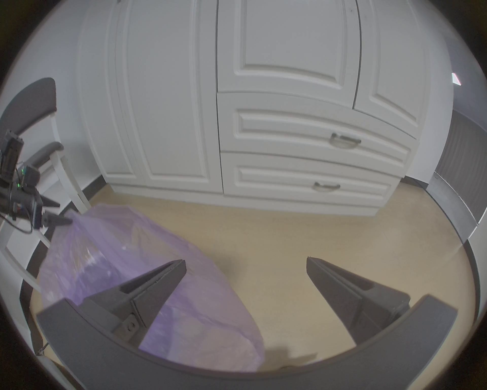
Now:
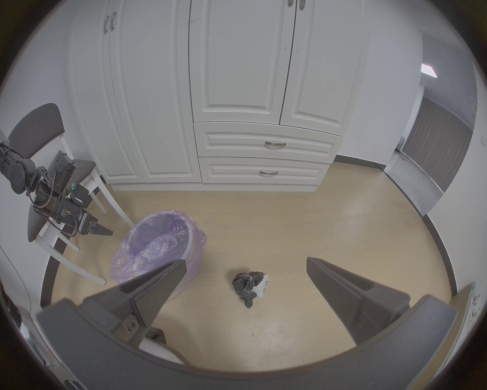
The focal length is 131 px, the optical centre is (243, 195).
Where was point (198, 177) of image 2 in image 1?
[217, 185]
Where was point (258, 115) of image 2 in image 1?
[323, 88]
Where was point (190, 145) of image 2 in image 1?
[209, 131]
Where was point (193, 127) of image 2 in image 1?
[215, 100]
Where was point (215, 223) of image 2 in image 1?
[238, 261]
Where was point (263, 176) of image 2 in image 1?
[317, 190]
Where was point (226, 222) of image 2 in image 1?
[257, 262]
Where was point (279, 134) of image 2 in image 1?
[352, 123]
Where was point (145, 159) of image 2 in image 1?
[145, 152]
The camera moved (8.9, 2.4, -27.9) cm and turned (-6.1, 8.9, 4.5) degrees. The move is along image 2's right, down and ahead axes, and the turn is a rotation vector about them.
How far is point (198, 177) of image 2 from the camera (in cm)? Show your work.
Match in image 1: (217, 185)
Lens distortion: small
With the camera's turn undone = (217, 185) rotated by (6.1, -8.9, -4.5) degrees = (193, 173)
Parallax in x = 193 - 198 = -5 px, too small to triangulate
Depth by eye ≈ 76.8 cm
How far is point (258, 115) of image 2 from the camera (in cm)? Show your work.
Match in image 1: (323, 88)
Lens distortion: too large to triangulate
Depth by eye ≈ 53.6 cm
